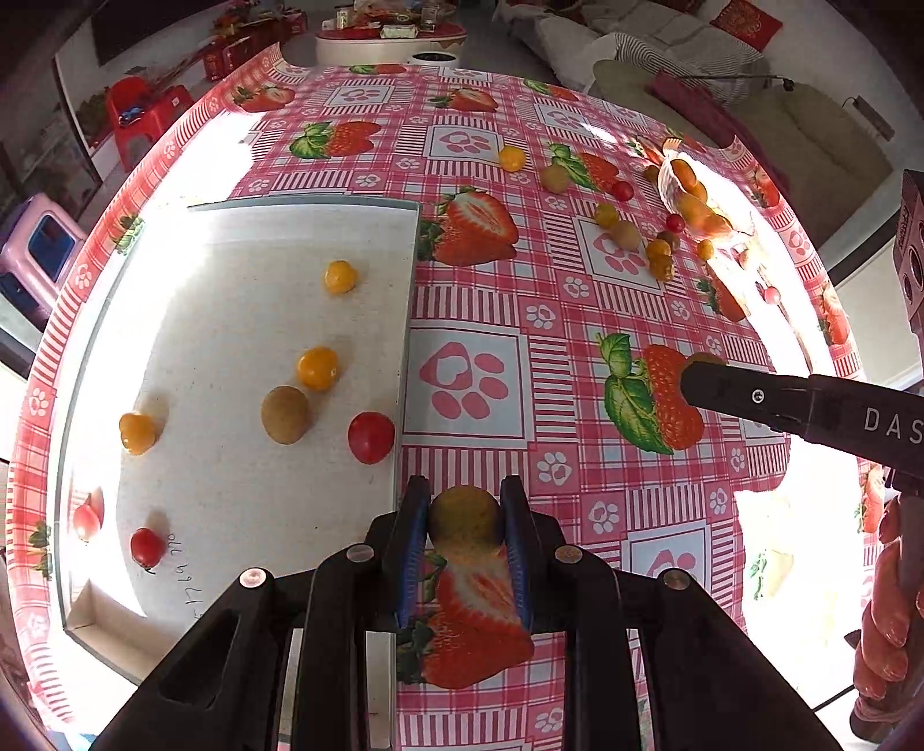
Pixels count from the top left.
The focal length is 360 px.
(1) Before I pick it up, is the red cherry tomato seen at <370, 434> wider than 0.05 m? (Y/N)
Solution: N
